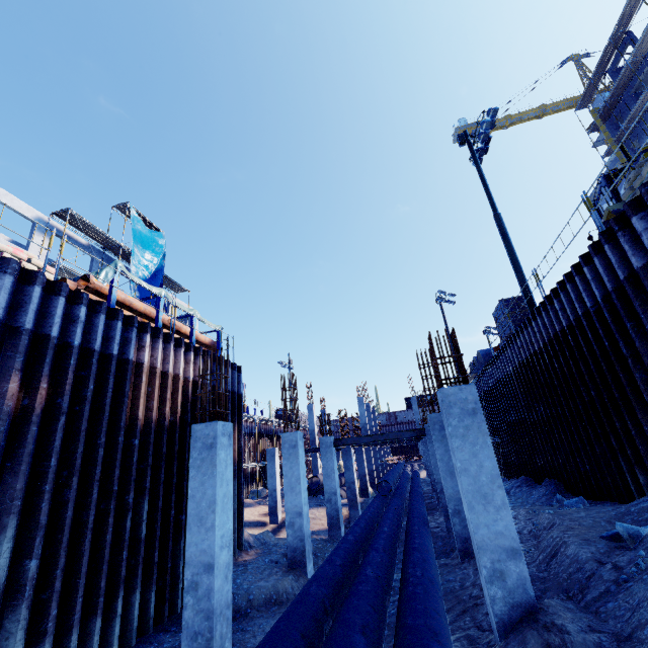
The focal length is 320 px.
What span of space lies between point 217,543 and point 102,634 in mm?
3517

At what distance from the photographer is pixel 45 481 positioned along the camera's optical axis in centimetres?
600

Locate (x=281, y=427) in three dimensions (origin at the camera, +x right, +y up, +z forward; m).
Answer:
(-4.98, -12.30, 38.41)

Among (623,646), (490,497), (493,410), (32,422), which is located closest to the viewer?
(623,646)

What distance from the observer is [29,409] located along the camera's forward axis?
5996 millimetres

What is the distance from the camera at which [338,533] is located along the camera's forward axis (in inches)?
559

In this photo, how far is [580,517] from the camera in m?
7.71

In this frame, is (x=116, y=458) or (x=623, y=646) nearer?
(x=623, y=646)

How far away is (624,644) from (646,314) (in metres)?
5.81

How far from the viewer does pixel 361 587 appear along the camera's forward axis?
4977mm

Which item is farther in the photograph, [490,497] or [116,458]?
[116,458]

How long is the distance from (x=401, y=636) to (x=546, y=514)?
694 cm

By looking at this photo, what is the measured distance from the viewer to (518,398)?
15.1m

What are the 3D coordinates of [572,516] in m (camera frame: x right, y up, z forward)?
(6.04, -4.69, 7.88)

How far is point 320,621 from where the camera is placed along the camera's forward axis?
453 cm

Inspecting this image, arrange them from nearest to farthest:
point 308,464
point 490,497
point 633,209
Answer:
point 490,497
point 633,209
point 308,464

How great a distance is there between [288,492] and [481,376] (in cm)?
1590

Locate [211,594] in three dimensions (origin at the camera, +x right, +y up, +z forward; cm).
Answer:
(-194, -466, 557)

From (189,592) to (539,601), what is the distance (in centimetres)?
598

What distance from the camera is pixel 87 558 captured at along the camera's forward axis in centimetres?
644

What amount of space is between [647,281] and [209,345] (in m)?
13.5

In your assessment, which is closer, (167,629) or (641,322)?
(641,322)

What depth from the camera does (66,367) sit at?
268 inches
